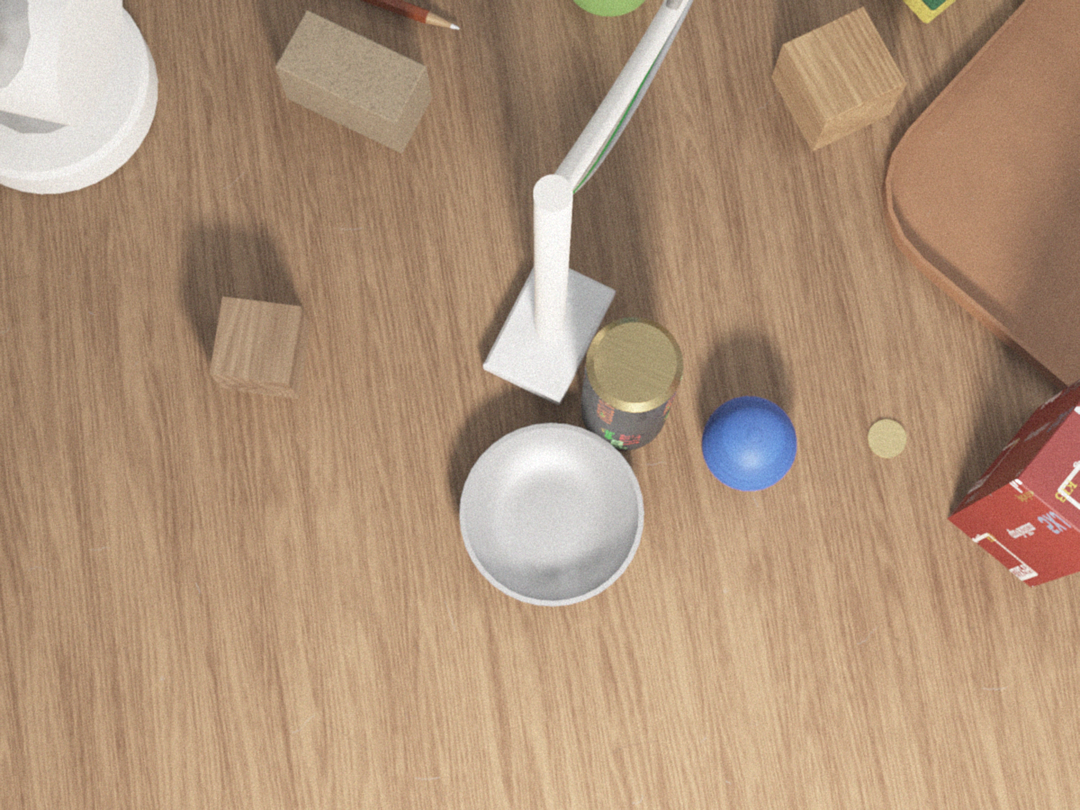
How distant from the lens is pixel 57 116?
993 millimetres

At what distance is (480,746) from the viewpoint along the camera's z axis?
1.049 metres

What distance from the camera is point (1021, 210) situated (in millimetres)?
1109

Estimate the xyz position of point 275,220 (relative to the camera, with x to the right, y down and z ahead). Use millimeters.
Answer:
(-166, -116, 1111)

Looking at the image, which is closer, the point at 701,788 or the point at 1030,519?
the point at 1030,519

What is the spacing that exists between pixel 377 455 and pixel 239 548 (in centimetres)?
10.0

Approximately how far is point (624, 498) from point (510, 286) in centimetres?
15.2

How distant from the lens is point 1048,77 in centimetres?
112.6

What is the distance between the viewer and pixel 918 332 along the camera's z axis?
1097 millimetres

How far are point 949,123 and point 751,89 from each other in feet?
0.419

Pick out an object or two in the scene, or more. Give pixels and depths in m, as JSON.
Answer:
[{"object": "can", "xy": [630, 382], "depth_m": 0.954}, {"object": "ball", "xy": [749, 443], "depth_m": 1.027}]

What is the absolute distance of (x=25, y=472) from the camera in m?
1.080

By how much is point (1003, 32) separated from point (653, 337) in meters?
0.350

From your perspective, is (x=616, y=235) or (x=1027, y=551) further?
(x=616, y=235)

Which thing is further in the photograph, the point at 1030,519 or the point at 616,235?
the point at 616,235

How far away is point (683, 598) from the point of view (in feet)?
3.495

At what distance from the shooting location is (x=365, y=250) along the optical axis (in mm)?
1107

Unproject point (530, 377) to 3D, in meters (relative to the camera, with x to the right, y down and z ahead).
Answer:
(-0.006, -0.017, 1.076)
